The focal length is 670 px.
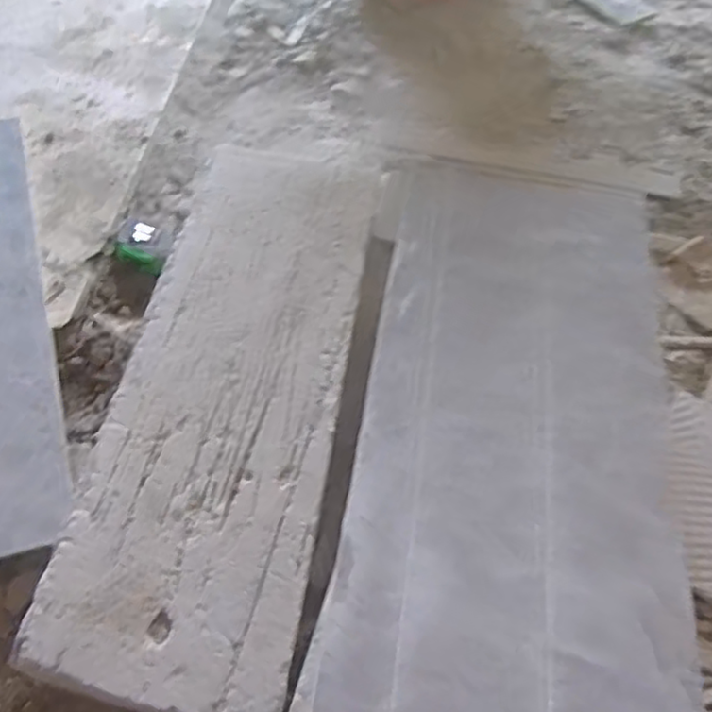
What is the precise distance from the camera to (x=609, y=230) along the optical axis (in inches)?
28.35

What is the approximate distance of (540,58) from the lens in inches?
44.14

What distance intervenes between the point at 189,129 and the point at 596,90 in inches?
24.80

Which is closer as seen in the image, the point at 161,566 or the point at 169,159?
the point at 161,566

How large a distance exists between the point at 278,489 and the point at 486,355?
8.96 inches

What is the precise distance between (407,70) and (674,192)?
16.49 inches

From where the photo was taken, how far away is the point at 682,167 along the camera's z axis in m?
1.018

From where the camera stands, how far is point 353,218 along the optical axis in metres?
0.726

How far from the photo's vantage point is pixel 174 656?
474mm

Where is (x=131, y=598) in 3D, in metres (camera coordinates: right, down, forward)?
(-0.170, 0.181, 0.490)

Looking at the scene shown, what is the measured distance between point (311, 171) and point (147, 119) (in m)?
0.295

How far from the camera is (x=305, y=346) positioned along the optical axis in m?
0.631

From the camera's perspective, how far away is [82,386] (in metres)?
0.680

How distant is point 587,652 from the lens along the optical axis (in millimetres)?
511

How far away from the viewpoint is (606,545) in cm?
55.6

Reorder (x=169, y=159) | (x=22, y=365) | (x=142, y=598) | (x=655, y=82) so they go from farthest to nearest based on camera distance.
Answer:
1. (x=655, y=82)
2. (x=169, y=159)
3. (x=22, y=365)
4. (x=142, y=598)

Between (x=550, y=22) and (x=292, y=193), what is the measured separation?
717mm

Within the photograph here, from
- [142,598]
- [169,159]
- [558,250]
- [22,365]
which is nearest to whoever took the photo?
[142,598]

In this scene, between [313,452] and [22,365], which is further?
[22,365]

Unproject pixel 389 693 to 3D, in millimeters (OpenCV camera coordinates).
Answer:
(17, 227, 477)

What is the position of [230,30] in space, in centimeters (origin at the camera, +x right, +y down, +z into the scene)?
(-20.7, -53.0, 104.7)

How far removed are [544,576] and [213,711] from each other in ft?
0.845
